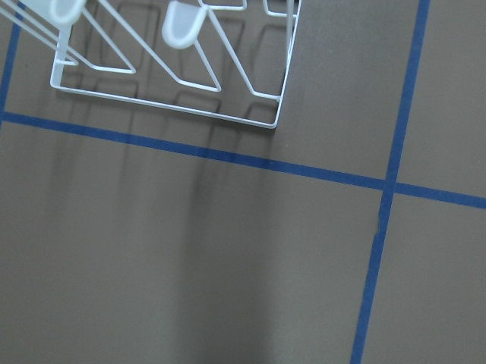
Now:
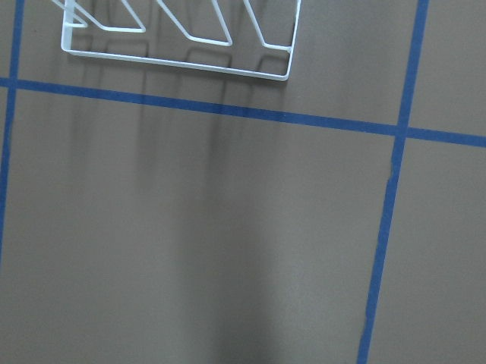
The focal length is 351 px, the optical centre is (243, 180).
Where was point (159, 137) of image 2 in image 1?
[143, 178]
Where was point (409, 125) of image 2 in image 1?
[398, 180]
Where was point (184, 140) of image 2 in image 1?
[168, 183]
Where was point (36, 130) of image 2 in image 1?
[19, 163]
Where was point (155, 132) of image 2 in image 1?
[139, 172]
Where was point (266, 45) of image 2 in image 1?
[256, 93]
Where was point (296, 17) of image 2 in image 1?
[287, 67]
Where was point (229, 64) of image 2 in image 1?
[218, 110]
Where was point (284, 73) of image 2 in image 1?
[272, 122]
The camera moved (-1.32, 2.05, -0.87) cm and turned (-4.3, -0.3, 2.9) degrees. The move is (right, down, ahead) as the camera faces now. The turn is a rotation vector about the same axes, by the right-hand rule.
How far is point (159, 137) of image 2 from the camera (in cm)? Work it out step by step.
Match in image 1: (143, 178)
Lens distortion: small
Without the rotation = (143, 178) rotated by (4.3, 0.3, -2.9) degrees = (144, 157)
Disparity in y = 157 − 137 = 20 px
Pixels from centre = 157 − 180 = -23 px
Depth = (focal length × move down − pixels from centre × move ahead) ÷ disparity = (351 × 2.05 − (-23) × (-0.87)) ÷ 20 = (719.55 − 20.01) ÷ 20 = 699.54 ÷ 20 = 35.0 cm
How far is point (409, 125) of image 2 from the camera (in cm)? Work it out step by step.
Match in image 1: (398, 180)
Lens distortion: small
Without the rotation = (398, 180) rotated by (4.3, 0.3, -2.9) degrees = (400, 146)
Disparity in y = 146 − 125 = 21 px
Pixels from centre = 146 − 180 = -34 px
Depth = (focal length × move down − pixels from centre × move ahead) ÷ disparity = (351 × 2.05 − (-34) × (-0.87)) ÷ 21 = (719.55 − 29.58) ÷ 21 = 689.97 ÷ 21 = 32.9 cm
